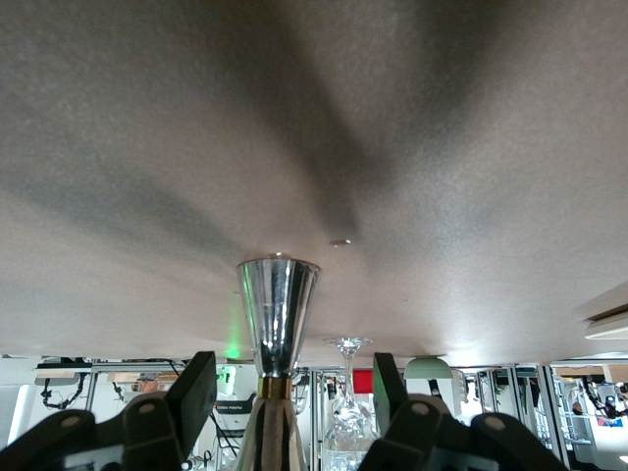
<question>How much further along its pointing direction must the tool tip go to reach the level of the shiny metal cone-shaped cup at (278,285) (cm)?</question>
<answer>0.6</answer>
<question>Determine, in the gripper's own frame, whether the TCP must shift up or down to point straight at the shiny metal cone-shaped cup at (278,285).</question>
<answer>up</answer>
